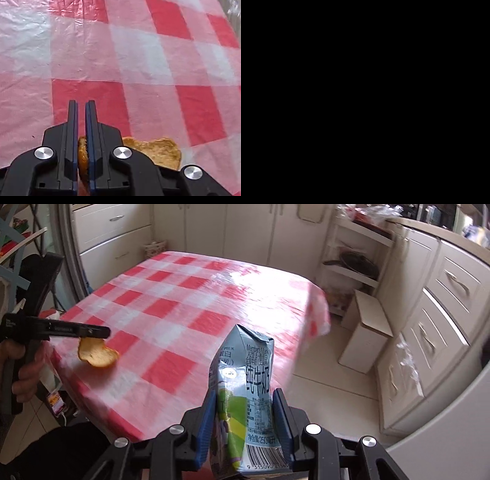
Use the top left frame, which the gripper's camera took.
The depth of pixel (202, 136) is 7.7 inches.
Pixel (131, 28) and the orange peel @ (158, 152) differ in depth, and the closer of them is the orange peel @ (158, 152).
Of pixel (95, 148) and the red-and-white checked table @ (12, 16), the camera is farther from the red-and-white checked table @ (12, 16).
